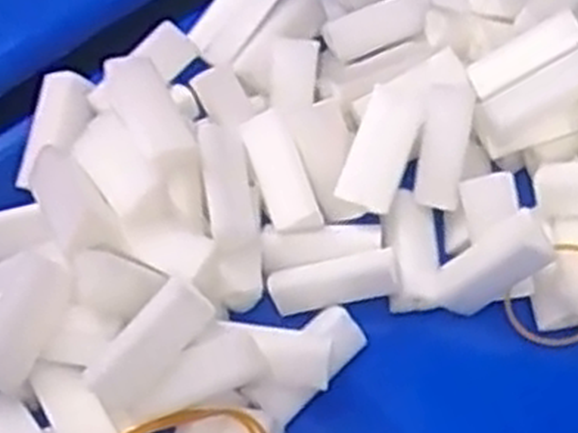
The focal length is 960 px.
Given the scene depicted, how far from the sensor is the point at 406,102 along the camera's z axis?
0.347m

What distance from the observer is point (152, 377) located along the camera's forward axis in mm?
315

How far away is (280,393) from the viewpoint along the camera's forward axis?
32.4cm

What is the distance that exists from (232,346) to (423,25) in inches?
6.19

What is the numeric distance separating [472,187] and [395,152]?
0.101 feet

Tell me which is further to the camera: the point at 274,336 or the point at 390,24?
the point at 390,24

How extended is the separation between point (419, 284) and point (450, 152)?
0.164 feet

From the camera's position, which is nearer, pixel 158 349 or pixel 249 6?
pixel 158 349

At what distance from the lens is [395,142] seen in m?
0.347

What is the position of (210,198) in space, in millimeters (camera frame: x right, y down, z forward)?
(-28, -6, 346)

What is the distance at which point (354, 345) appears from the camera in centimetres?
33.9

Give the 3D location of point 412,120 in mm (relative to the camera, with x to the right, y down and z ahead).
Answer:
(45, -35, 348)

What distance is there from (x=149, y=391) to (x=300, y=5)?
165mm

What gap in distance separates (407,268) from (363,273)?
1.6 cm

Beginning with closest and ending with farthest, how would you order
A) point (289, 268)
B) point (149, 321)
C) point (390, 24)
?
point (149, 321)
point (289, 268)
point (390, 24)

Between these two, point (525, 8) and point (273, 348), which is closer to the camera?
point (273, 348)

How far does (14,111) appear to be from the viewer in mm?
379

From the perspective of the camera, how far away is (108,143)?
341mm

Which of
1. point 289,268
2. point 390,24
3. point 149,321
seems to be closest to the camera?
point 149,321

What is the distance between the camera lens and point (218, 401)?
318 millimetres

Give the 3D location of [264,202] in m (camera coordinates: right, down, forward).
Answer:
(-0.009, -0.005, 0.369)

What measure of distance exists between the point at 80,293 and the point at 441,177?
0.439ft

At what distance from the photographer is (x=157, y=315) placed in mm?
308
